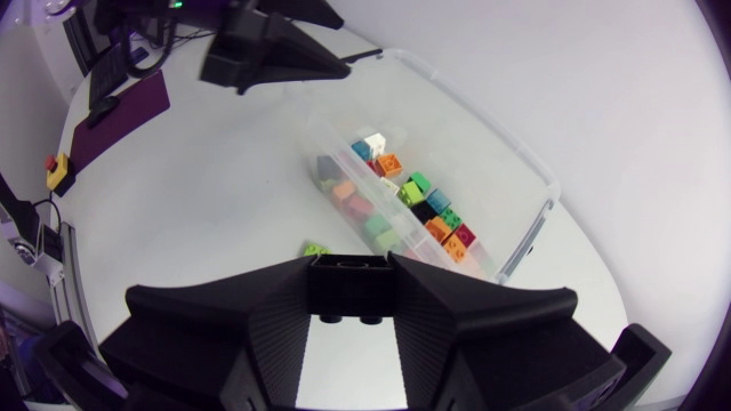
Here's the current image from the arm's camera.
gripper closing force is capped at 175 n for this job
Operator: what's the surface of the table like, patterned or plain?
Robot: it's plain white with no obvious pattern.
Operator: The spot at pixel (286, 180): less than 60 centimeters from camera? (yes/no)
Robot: yes
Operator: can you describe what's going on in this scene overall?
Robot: a black gripper is over a white table, with a clear plastic bin holding small colorful bricks. another dark gripper or robot arm reaches in from the top left. a keyboard, a mouse and a yellow box with a red button sit near the left side.
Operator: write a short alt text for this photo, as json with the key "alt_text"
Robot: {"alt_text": "wrist camera view of a black gripper over a white table with a clear bin of colorful toy bricks"}
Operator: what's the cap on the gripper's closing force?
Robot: 175 n
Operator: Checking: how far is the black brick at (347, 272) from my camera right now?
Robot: 9 centimeters
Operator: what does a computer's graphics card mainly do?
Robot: renders images for the display
